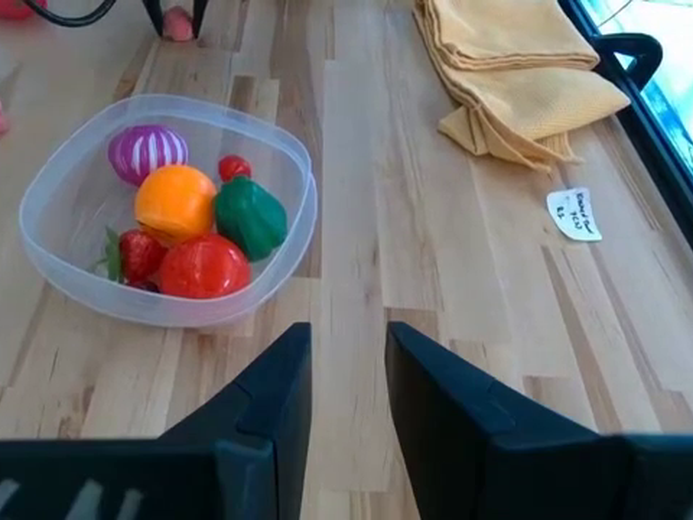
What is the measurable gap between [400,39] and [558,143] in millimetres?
212

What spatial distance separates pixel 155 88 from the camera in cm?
41.3

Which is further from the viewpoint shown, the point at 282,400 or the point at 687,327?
the point at 687,327

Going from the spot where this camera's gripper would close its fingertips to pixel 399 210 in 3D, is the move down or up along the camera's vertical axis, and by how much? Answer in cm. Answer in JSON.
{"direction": "up", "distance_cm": 6.0}

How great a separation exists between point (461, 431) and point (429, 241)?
12.22 inches

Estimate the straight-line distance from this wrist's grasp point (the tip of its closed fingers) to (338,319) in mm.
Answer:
207

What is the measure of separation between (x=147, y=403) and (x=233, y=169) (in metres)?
0.173

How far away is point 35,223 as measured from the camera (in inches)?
11.99

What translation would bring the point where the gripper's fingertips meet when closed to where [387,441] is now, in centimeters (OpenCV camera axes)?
(2.2, 8.7, 16.6)

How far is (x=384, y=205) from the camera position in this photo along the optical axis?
38.3cm

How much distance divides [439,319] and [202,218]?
0.570 ft

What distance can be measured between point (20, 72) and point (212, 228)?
26.7cm

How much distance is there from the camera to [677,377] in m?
0.342

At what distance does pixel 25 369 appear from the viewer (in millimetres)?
254

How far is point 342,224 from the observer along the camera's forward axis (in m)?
0.364

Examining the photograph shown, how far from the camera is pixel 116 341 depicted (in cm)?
27.4

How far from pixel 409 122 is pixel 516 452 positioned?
0.430m

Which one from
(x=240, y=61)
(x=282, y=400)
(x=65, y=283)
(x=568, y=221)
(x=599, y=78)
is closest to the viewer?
(x=282, y=400)

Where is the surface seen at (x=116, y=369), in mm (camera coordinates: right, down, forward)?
(-136, 65, 265)

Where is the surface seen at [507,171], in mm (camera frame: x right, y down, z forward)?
(144, -80, 437)

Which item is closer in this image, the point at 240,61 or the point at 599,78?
the point at 240,61

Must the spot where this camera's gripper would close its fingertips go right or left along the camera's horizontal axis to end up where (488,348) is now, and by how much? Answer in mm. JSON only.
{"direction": "right", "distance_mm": 94}

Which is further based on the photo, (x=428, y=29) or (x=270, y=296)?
(x=428, y=29)

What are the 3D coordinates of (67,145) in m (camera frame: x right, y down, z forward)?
(-0.214, -0.088, 0.341)

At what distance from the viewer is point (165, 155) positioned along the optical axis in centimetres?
31.0

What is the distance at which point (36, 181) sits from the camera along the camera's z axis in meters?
0.309

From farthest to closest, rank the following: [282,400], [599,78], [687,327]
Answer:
[599,78]
[687,327]
[282,400]
